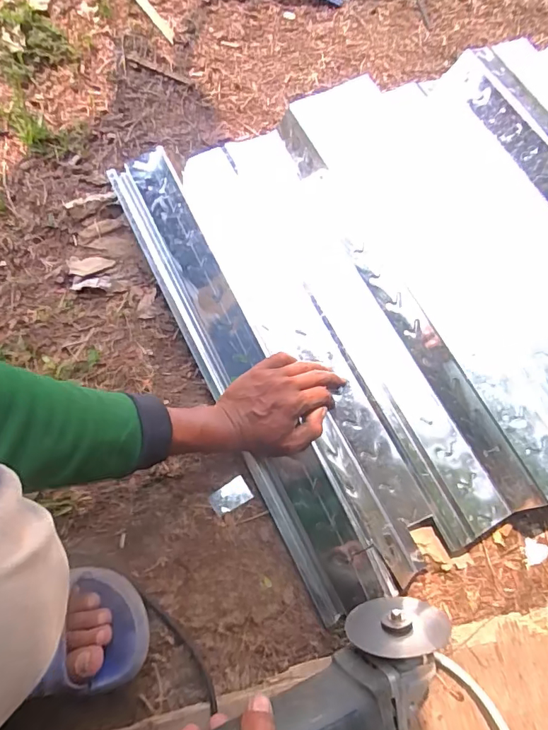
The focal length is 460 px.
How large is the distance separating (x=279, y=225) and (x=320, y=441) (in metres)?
0.349

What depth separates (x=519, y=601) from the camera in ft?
1.779

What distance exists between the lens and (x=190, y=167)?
2.267ft

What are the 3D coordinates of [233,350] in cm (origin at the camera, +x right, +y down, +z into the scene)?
(-4.9, -1.9, 58.1)

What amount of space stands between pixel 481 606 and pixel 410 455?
192 millimetres

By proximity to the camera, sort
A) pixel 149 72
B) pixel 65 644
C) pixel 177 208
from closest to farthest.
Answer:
1. pixel 65 644
2. pixel 177 208
3. pixel 149 72

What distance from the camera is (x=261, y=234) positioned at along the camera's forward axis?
72.8 centimetres

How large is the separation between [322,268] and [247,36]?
0.465 meters

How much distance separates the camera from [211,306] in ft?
1.944

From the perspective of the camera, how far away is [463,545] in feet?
1.759

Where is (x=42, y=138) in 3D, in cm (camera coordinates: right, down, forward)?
(-36.2, -35.9, 74.0)

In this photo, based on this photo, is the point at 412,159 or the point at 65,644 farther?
the point at 412,159

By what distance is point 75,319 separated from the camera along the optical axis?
639 millimetres

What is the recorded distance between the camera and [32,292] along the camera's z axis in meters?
0.655

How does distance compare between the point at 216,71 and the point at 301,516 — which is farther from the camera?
the point at 216,71

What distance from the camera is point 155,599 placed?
532 millimetres

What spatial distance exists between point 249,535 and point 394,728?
0.759 feet

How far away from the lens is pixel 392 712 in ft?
1.295

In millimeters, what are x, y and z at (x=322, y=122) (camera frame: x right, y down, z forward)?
(74, -368, 681)

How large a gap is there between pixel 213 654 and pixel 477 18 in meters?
1.138

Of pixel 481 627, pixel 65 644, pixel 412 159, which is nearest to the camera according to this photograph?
pixel 65 644

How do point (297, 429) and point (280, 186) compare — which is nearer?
point (297, 429)

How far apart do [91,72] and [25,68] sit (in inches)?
3.91
